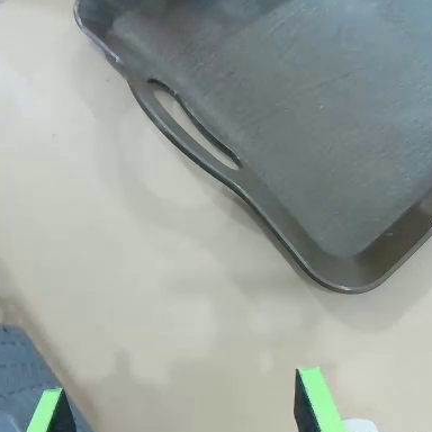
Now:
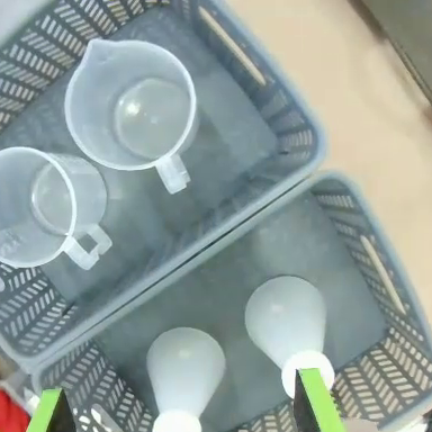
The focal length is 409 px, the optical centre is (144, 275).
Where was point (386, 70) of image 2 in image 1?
[152, 139]
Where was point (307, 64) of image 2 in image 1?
[34, 159]
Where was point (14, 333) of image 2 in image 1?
out of view
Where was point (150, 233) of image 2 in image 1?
out of view
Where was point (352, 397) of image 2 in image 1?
out of view
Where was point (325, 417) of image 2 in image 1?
on the gripper
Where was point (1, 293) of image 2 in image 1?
out of view
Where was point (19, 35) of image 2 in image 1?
out of view
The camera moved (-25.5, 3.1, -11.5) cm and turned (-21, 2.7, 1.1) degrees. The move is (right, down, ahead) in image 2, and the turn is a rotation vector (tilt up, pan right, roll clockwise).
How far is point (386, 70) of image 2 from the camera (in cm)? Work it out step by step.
Match in image 1: (152, 139)
Lens distortion: too large to triangulate
Depth ≈ 32.7 cm
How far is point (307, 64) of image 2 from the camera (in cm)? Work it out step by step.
Match in image 1: (34, 159)
Lens distortion: too large to triangulate
Depth ≈ 34.4 cm
